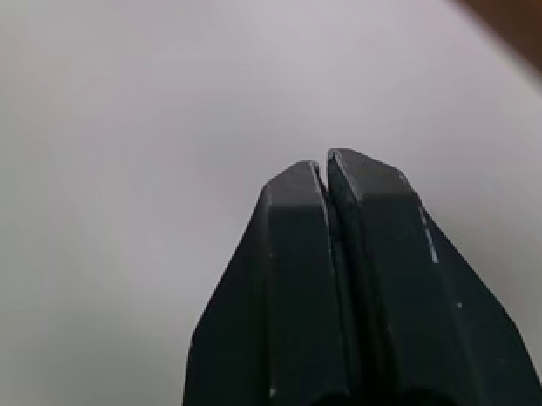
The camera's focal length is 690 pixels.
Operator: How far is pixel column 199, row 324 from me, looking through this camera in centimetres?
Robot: 6.9
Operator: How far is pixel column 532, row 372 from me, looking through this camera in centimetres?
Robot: 6.5
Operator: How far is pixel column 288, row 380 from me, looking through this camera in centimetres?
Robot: 6.1
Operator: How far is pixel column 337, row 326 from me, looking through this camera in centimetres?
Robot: 6.5
